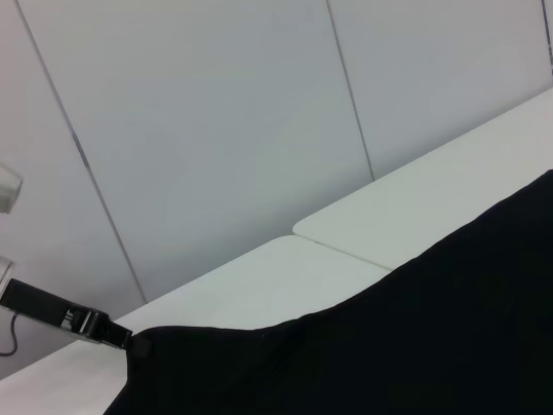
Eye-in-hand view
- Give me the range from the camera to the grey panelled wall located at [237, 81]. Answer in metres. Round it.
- 0.82 metres
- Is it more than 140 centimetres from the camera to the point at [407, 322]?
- nope
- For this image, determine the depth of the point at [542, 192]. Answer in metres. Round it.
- 0.71 metres
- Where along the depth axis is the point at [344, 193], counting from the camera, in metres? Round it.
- 0.94 metres
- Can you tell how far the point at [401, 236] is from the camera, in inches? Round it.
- 29 inches
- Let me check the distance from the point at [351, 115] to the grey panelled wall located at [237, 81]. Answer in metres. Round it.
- 0.19 metres
